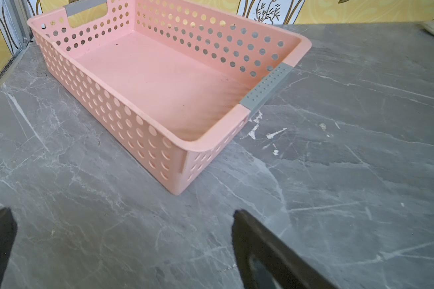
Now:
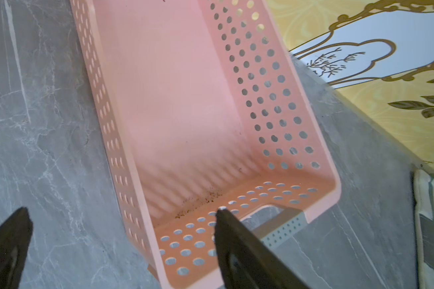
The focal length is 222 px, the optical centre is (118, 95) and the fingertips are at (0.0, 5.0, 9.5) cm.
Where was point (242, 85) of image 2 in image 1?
[209, 53]
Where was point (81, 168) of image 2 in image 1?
[102, 161]
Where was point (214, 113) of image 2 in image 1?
[193, 78]
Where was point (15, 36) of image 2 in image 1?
[21, 109]
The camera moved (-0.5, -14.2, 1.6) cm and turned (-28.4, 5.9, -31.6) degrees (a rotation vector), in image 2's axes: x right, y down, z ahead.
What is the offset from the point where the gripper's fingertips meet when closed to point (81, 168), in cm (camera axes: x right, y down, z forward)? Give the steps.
Match in image 1: (102, 161)
Lens distortion: small
Without the rotation = (102, 161) rotated by (28.4, -5.9, 31.6) degrees = (77, 29)
Parallax in y = 29 − 168 = -139 px
Pixels from centre = 29 − 95 = -66 px
Depth = (focal length × move down − pixels from centre × move ahead) ÷ parallax = (222 × (-14.2) − (-66) × 1.6) ÷ (-139) = (-3152.4 − (-105.6)) ÷ (-139) = -3046.8 ÷ (-139) = 21.9 cm
Right of the camera ≈ -3.6 cm
Down from the camera ≈ 6.7 cm
Offset = (right, down, depth) − fingertips = (-3.6, 6.7, 21.9) − (0.0, 5.0, 9.5) = (-3.6, 1.7, 12.4) cm
Between the fingers? no
